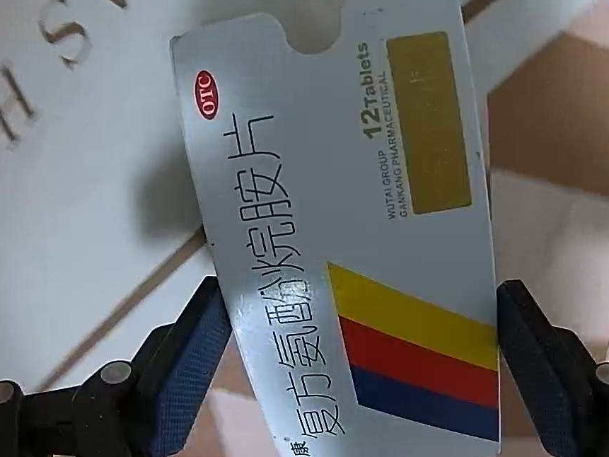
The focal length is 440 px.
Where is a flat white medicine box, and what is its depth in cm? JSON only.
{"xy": [344, 200], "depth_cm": 9.0}
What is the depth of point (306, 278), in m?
0.09
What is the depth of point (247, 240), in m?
0.09
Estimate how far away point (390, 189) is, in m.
0.09
